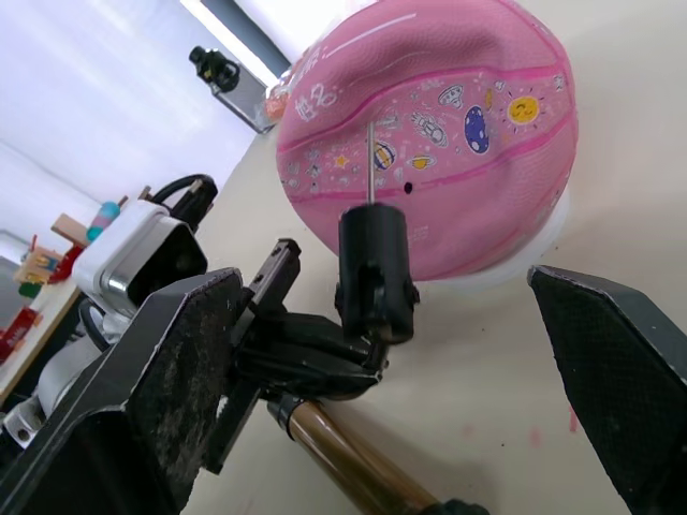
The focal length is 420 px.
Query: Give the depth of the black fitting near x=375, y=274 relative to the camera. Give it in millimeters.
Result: 106 millimeters
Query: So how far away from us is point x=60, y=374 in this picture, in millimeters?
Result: 262 millimeters
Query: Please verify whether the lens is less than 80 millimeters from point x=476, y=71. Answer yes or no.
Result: No
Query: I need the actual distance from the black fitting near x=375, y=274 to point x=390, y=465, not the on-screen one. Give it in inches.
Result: 6.9 inches
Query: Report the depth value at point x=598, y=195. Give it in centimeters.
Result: 24.5 centimeters
